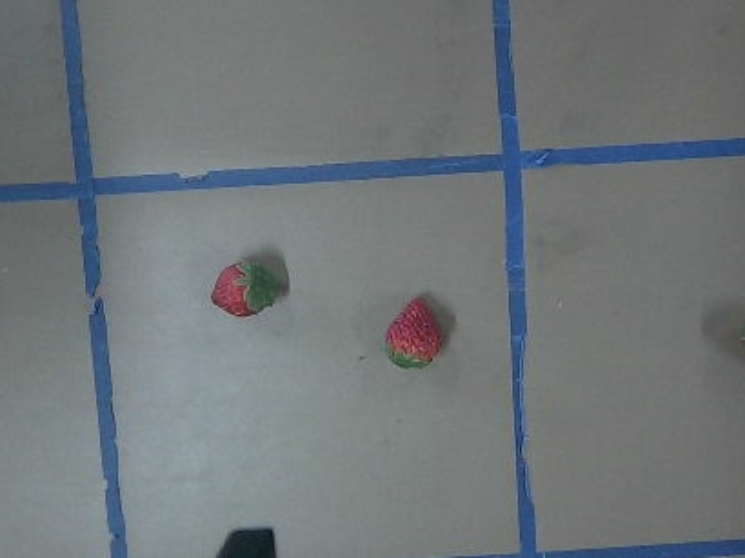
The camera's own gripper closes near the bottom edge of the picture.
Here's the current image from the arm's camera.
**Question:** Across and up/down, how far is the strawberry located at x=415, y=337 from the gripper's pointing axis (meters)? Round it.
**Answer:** Move 0.04 meters left and 0.03 meters down.

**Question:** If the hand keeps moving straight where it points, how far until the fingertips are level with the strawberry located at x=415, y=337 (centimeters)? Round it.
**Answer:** 31 centimeters in the pointing direction.

